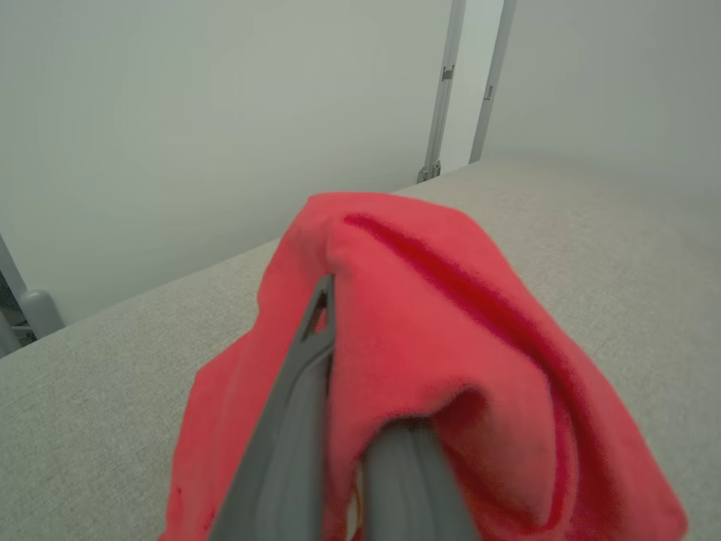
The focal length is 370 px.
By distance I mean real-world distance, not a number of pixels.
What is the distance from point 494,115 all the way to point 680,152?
438 mm

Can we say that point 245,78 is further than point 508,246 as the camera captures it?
Yes

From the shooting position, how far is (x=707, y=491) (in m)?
0.217

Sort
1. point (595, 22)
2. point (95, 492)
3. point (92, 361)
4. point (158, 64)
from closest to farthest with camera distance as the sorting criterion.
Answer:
point (95, 492)
point (92, 361)
point (158, 64)
point (595, 22)

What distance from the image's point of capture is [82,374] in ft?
0.883

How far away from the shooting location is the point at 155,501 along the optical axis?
0.194 meters

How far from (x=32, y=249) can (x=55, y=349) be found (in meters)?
0.288

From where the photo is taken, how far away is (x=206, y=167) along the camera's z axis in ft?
2.057

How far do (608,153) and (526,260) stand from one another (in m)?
0.644

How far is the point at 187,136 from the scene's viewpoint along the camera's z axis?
1.896 ft

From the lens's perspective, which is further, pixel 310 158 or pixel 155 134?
pixel 310 158

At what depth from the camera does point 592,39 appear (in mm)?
790

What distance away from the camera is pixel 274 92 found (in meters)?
0.662

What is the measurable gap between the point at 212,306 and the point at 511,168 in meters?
0.655

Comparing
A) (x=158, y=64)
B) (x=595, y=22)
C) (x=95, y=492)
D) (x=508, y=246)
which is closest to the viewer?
(x=95, y=492)

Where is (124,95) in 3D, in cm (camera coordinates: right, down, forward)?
(-32.9, -24.4, 48.6)

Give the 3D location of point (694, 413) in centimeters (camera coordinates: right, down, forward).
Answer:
(24.1, 10.4, 26.3)

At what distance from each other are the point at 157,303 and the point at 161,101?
0.352 meters

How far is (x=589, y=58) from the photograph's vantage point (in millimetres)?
810

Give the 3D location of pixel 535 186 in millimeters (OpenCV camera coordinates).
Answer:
(310, -149, 657)

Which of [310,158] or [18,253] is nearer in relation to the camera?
[18,253]

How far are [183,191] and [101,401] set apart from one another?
44.9cm

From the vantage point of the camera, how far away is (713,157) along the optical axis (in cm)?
72.6
